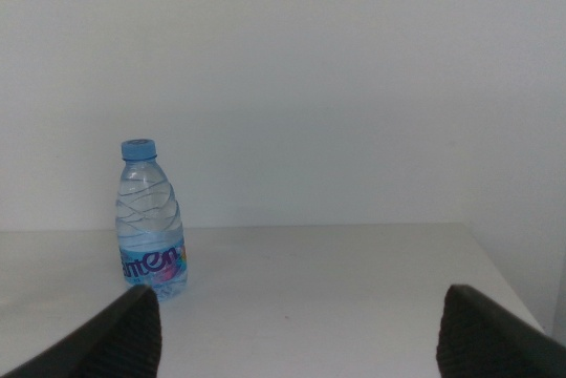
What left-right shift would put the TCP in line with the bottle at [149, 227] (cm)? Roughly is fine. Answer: Approximately 13 centimetres left.
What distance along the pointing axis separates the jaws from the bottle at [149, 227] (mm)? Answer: Still 324 millimetres.
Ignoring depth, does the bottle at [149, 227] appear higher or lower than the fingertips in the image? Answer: The bottle at [149, 227] is higher in the image.
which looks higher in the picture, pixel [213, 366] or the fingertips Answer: In the picture, the fingertips appear higher than pixel [213, 366].
